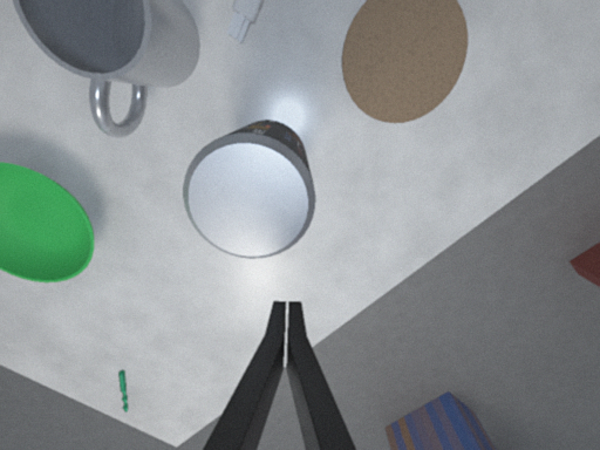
- What depth would a depth sensor at the camera report for the mug @ column 114, row 45?
- ~0.204 metres.
- Please compute the straight-line distance between the coaster @ column 403, row 56 and the surface at column 70, row 211.
- ~0.322 metres.
- Does the coaster @ column 403, row 56 lie beyond 0.5 metres of the camera?
- No.
